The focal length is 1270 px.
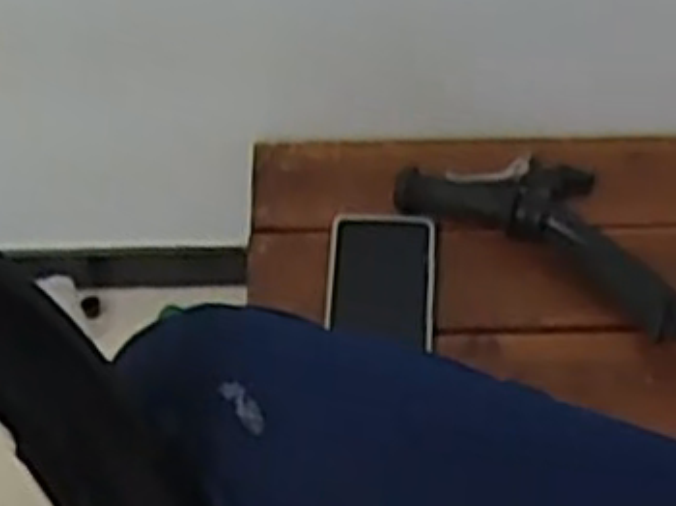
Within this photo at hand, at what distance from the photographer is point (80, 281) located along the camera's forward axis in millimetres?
1151

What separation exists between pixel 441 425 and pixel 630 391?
441 mm

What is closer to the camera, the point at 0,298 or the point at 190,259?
the point at 0,298

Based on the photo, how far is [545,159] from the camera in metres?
1.005

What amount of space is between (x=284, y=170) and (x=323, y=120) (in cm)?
10.9

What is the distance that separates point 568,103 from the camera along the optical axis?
1170 millimetres

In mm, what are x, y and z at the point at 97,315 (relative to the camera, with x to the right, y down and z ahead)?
(-219, 57, 1159)

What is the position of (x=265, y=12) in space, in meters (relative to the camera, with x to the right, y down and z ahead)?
(-0.055, -0.182, 0.975)

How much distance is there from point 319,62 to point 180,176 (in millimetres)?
158

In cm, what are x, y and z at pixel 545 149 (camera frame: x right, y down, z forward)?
(16.6, -8.3, 101.7)

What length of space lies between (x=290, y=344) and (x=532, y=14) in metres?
0.618

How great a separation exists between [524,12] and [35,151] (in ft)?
1.361

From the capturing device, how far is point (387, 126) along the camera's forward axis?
3.711ft

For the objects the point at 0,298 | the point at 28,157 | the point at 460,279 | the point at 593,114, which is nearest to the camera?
the point at 0,298

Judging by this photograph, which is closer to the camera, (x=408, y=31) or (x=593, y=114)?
(x=408, y=31)

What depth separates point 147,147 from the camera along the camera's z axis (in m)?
1.070

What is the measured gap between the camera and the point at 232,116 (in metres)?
1.057

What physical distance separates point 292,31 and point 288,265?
0.597 feet

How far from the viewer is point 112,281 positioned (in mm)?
1157

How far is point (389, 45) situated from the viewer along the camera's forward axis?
40.82 inches

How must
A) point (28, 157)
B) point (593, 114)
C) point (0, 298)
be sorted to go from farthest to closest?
point (593, 114)
point (28, 157)
point (0, 298)

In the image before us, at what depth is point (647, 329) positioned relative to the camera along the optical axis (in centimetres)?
91.9
